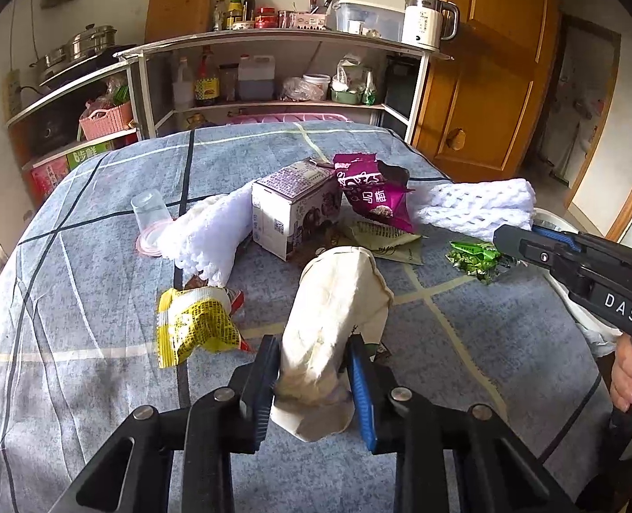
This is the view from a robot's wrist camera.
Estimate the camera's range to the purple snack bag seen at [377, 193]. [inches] 7.1 in
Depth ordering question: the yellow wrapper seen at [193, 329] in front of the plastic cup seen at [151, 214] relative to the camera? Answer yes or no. yes
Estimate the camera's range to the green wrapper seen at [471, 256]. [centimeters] 19.1 cm
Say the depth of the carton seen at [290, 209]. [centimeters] 16.4 cm
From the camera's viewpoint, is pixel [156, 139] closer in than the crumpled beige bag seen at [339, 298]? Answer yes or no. no
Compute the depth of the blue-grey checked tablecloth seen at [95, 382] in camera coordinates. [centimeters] 11.1 cm
